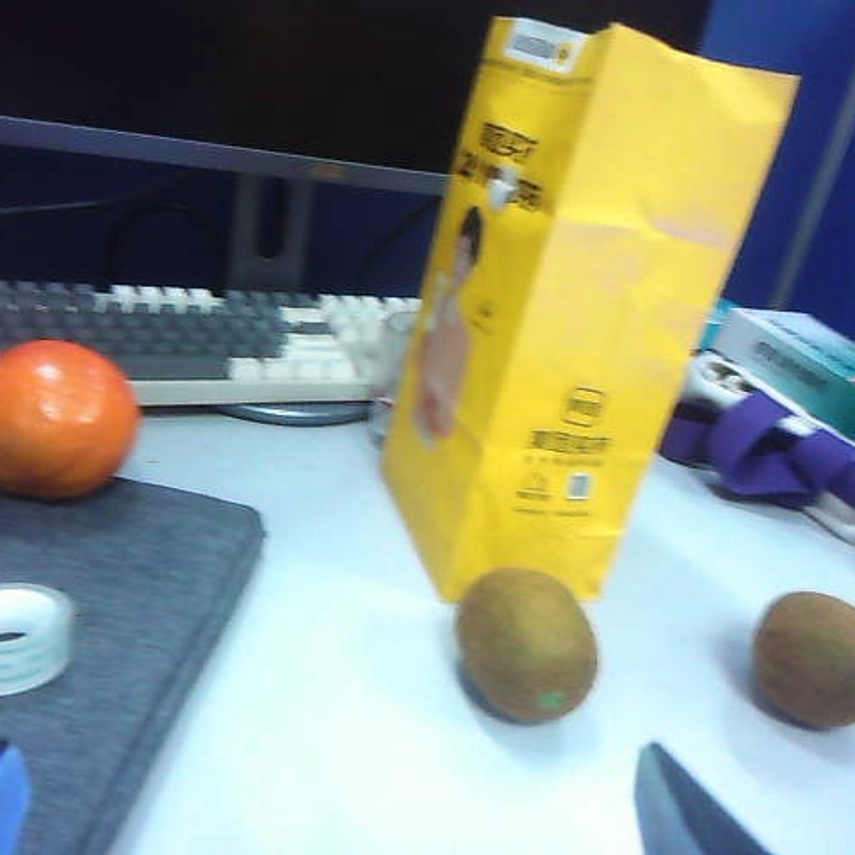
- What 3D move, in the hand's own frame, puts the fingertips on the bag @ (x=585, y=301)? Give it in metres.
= right by 0.089, then down by 0.048, then forward by 0.285
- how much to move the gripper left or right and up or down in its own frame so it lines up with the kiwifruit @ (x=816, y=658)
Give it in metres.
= right by 0.195, then down by 0.191
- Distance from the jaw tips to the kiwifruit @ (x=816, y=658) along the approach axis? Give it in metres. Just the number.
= 0.211
